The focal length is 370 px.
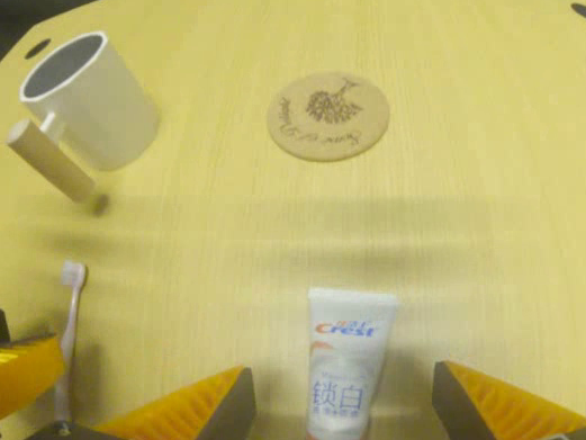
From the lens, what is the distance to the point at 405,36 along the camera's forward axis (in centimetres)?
31.6

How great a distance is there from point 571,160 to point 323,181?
0.650 ft

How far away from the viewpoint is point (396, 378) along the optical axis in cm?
18.2

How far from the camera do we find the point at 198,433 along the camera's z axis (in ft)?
0.310

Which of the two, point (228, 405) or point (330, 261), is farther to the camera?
point (330, 261)

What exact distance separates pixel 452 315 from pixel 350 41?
0.301m

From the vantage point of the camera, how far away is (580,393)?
14.9 cm

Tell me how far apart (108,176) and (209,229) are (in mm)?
121

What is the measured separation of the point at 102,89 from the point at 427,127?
24.1 cm

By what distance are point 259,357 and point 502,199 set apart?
19.6 centimetres

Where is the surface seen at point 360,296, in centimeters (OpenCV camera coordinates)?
(3.7, 4.8, 19.7)

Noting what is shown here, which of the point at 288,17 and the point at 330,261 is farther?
the point at 288,17

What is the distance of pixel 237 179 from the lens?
261 millimetres

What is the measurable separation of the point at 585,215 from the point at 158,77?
1.366 feet

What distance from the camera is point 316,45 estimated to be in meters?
0.327

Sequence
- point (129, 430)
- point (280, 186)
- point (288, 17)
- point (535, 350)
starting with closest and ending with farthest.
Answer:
point (129, 430) → point (535, 350) → point (280, 186) → point (288, 17)

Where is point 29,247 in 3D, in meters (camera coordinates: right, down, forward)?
(-0.245, 0.029, 0.271)

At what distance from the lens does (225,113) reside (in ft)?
0.969

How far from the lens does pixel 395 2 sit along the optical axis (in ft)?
1.152

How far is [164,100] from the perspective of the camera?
0.319 meters

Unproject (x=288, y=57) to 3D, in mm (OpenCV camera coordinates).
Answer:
(-9, -177, 323)

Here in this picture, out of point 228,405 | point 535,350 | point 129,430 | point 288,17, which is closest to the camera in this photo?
point 129,430

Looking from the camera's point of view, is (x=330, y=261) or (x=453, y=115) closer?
(x=330, y=261)
